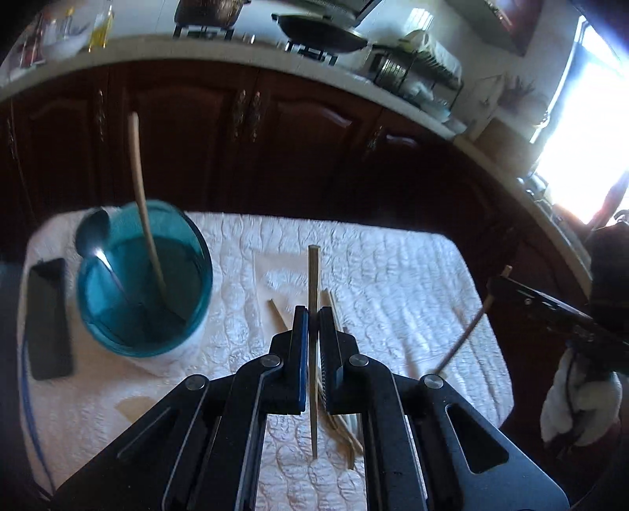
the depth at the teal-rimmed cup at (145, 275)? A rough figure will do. 18 cm.
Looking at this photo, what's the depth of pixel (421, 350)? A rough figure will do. 34 cm.
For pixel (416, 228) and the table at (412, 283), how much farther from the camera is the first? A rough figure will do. 61 cm.
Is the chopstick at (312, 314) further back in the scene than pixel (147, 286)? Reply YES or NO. NO.
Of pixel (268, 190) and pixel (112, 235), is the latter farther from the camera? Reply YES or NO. NO.
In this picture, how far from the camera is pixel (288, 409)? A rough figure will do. 7 cm.
